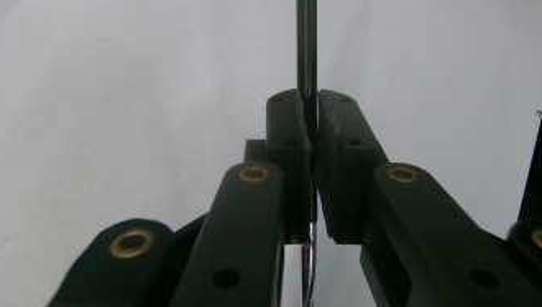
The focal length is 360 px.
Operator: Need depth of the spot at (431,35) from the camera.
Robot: 19.2cm
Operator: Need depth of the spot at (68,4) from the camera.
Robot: 19.5cm
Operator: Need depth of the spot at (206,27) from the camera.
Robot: 19.1cm
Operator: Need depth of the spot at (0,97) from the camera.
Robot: 17.8cm
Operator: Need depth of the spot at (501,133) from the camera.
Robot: 17.5cm
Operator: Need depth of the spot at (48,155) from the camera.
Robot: 16.9cm
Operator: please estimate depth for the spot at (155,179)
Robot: 16.6cm
